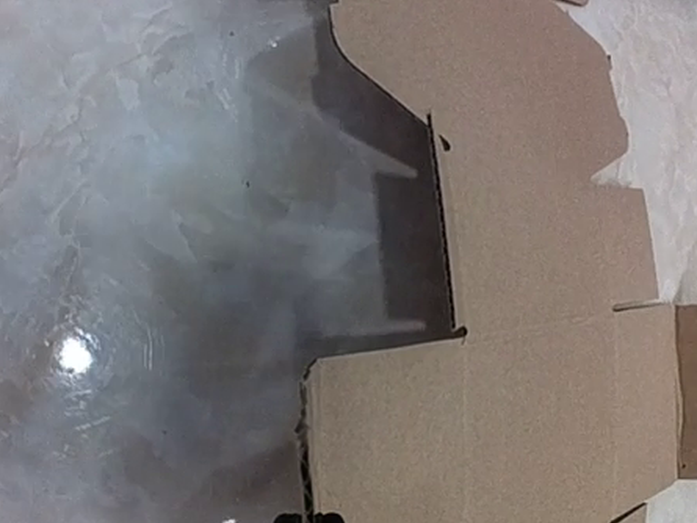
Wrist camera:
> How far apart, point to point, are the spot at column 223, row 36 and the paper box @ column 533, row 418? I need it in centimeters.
around 18.5 cm
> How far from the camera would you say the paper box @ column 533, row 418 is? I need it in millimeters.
around 186 mm
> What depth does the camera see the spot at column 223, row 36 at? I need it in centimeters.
around 20.0 cm
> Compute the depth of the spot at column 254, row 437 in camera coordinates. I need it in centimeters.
around 18.6 cm
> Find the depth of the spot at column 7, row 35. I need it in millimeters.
around 171 mm
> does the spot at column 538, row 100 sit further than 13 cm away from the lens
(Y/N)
Y
